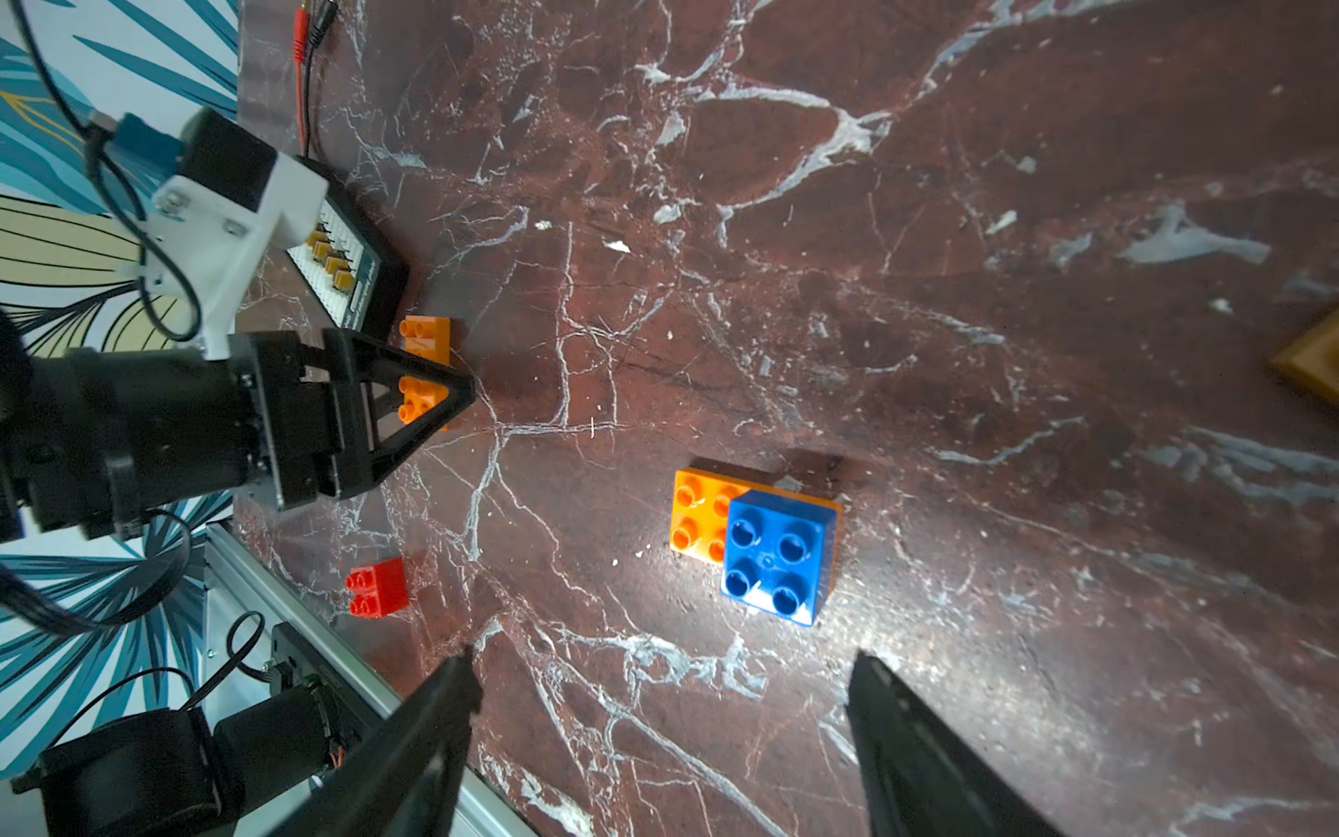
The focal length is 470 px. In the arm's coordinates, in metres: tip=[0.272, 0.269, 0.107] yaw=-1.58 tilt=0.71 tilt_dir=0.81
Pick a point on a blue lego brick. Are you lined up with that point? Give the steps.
Blue lego brick: at (778, 530)
Going straight down, the gripper lands at: (769, 580)
Error right in the picture ≈ 0.003 m
Error up in the picture ≈ 0.015 m
Picture right, in the arm's axes = (cos(yaw), sin(yaw)) = (cos(-1.58), sin(-1.58)) = (-0.009, -1.000)
Picture up, in the arm's axes = (-sin(yaw), cos(yaw)) = (1.000, -0.009)
Move = error right × picture right + error up × picture up = 0.003 × (-0.009, -1.000) + 0.015 × (1.000, -0.009) = (0.015, -0.003) m
New position = tip + move = (0.272, 0.269) + (0.015, -0.003) = (0.287, 0.266) m
Length of the move = √(0.015² + (-0.003)²) = 0.015 m
Lined up (within 0.02 m)? 0.015 < 0.02, so yes
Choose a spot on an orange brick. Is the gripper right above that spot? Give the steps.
Orange brick: at (704, 492)
Going straight down, the gripper lands at: (769, 580)
Error right in the picture ≈ -0.033 m
Error up in the picture ≈ 0.021 m
Picture right, in the arm's axes = (cos(yaw), sin(yaw)) = (cos(-1.58), sin(-1.58)) = (-0.009, -1.000)
Picture up, in the arm's axes = (-sin(yaw), cos(yaw)) = (1.000, -0.009)
Move = error right × picture right + error up × picture up = -0.033 × (-0.009, -1.000) + 0.021 × (1.000, -0.009) = (0.021, 0.033) m
New position = tip + move = (0.272, 0.269) + (0.021, 0.033) = (0.293, 0.302) m
Length of the move = √(0.021² + 0.033²) = 0.039 m
Lined up (within 0.02 m)? 0.039 ≥ 0.02, so no
